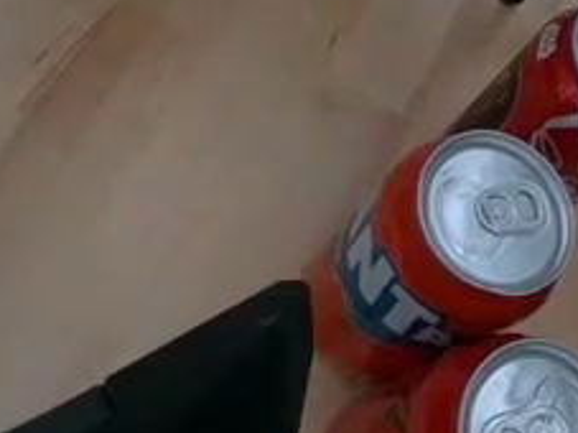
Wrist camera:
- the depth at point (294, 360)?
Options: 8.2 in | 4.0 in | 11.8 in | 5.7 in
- 4.0 in
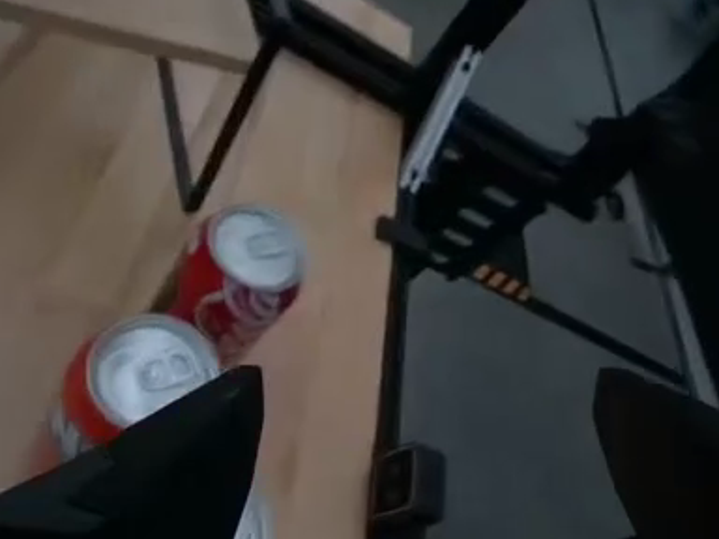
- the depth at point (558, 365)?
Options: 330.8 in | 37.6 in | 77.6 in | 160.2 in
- 77.6 in
